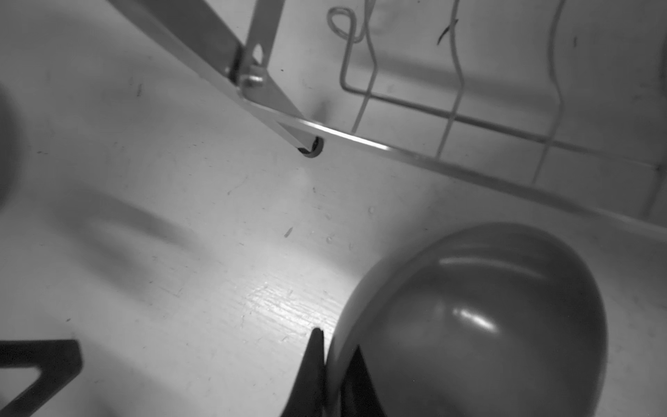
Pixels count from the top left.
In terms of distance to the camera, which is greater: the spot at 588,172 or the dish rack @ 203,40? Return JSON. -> {"estimate": "spot at 588,172"}
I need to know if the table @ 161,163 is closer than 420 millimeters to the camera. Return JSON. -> {"estimate": true}
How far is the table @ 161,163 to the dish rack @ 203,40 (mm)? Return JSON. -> {"estimate_mm": 155}
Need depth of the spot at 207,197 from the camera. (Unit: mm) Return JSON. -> {"estimate_mm": 169}
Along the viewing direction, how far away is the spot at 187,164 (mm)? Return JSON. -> {"estimate_mm": 172}
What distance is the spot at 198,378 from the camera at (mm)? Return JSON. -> {"estimate_mm": 174}
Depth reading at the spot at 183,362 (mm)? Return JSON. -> {"estimate_mm": 177}
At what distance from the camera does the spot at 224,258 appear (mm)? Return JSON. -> {"estimate_mm": 167}
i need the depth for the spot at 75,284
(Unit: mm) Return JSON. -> {"estimate_mm": 198}
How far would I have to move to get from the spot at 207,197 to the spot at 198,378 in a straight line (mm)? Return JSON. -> {"estimate_mm": 127}
